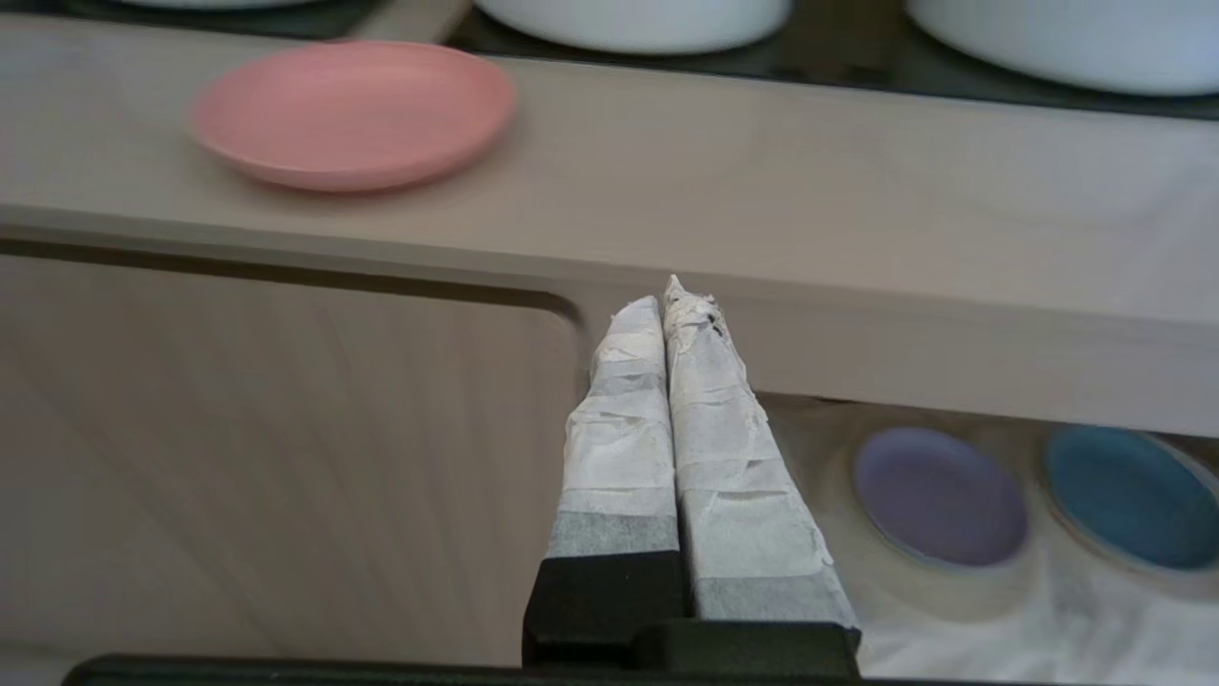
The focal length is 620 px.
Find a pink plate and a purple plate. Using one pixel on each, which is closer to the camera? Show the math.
Pink plate: at (353, 110), depth ≈ 44.2 cm
Purple plate: at (938, 494), depth ≈ 72.4 cm
Depths: 44.2 < 72.4
Closer: pink plate
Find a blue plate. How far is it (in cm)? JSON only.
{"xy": [1134, 494], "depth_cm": 73.0}
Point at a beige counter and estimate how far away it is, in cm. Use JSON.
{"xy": [856, 201], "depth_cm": 39.5}
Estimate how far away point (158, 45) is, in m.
0.501
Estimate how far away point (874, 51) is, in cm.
58.0
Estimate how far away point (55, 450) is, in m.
0.522
